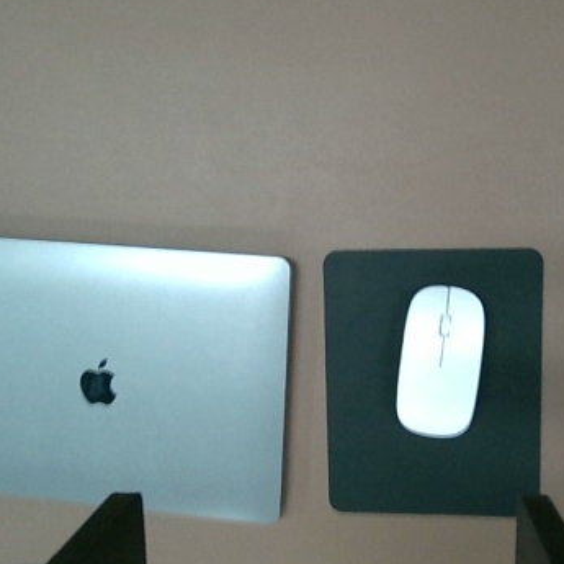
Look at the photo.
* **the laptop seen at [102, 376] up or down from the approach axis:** Down
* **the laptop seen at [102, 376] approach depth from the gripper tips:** 33.5 cm
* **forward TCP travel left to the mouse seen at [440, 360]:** 30.3 cm
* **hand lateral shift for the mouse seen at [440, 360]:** 6.2 cm to the right
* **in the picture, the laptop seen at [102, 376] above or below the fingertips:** Above
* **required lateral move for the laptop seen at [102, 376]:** Left
